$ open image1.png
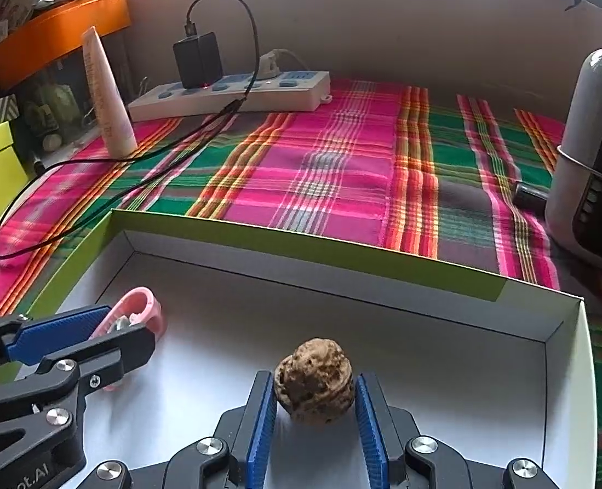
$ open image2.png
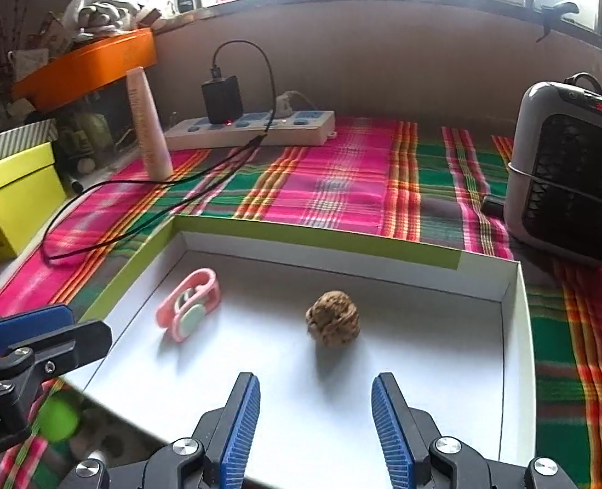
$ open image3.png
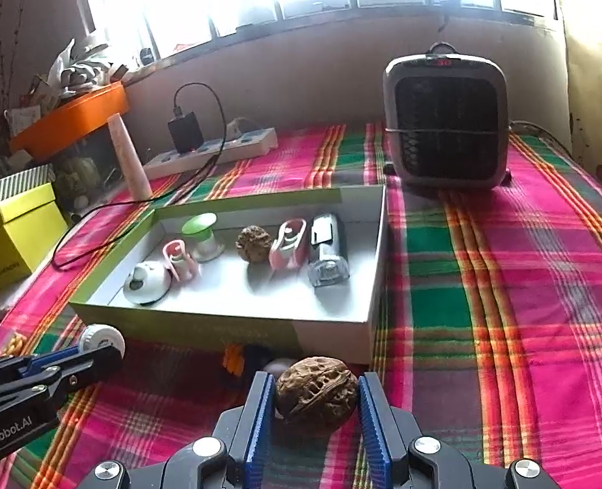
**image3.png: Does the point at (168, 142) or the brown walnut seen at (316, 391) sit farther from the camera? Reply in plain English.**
The point at (168, 142) is farther.

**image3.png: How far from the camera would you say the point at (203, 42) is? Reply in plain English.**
I'd say 58.3 cm.

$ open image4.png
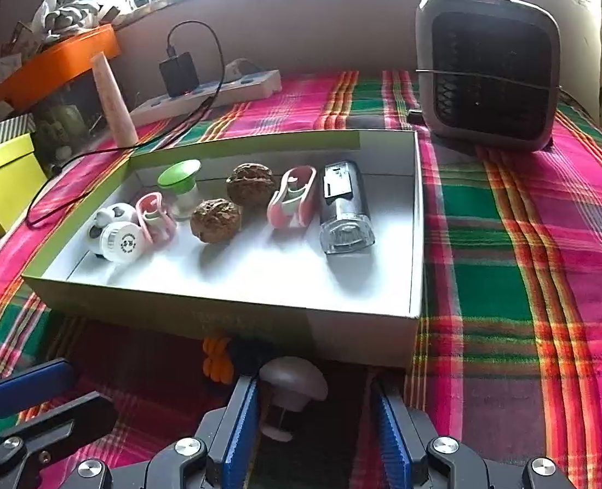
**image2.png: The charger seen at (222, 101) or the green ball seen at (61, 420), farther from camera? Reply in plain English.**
My answer is the charger.

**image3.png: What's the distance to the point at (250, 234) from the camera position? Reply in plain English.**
Roughly 25.8 cm.

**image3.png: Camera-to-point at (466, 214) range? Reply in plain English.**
Estimated at 27.2 cm.

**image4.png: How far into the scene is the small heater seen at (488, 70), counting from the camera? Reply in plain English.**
Depth: 20.2 cm.

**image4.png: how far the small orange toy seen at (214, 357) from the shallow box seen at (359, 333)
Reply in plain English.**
Close to 5.8 cm.

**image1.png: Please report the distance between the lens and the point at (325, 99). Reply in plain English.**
34.0 cm, roughly.

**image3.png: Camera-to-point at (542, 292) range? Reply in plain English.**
The point at (542, 292) sits about 18.4 cm away.

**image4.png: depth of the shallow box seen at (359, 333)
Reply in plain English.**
The depth is 11.3 cm.

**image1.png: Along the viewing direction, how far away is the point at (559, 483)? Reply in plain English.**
The camera is 6.8 cm from the point at (559, 483).

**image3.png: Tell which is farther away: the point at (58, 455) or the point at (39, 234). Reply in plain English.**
That's the point at (39, 234).

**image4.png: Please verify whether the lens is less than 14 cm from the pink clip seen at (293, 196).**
no

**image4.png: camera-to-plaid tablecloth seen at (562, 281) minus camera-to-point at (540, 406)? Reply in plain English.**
The plaid tablecloth seen at (562, 281) is 4.2 cm farther back.

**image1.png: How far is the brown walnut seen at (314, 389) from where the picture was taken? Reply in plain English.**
Roughly 9.9 cm.

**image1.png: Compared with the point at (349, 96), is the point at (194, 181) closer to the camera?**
yes

